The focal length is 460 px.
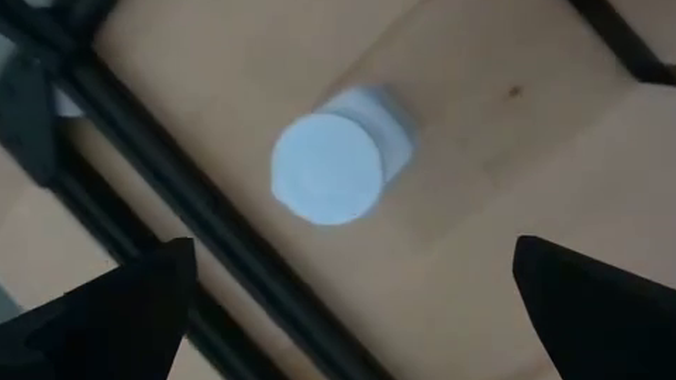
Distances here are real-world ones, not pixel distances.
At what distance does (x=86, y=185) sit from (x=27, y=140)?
41 mm

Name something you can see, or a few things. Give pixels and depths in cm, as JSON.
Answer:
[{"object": "small white-capped bottle", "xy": [333, 166], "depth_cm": 15.2}]

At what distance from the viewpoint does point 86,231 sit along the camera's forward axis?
0.253 m

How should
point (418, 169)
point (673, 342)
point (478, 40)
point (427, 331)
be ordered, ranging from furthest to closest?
point (427, 331) → point (418, 169) → point (478, 40) → point (673, 342)

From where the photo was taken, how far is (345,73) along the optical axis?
218mm

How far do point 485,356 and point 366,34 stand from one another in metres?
0.175

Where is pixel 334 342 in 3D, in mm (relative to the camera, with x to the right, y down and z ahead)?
(-2, 79, 239)

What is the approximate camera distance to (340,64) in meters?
0.218

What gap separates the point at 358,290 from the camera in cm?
24.8

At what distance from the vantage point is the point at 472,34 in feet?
0.664

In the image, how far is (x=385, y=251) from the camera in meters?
0.239

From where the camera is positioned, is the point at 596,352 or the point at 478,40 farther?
the point at 478,40

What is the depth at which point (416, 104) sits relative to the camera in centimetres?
21.6

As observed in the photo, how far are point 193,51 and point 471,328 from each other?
203 mm

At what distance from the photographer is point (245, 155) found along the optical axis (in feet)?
0.789

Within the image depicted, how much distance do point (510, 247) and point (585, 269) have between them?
144 millimetres

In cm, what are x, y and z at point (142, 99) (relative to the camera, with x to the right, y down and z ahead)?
(-10.7, -5.0, 24.4)

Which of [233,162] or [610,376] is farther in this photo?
[233,162]
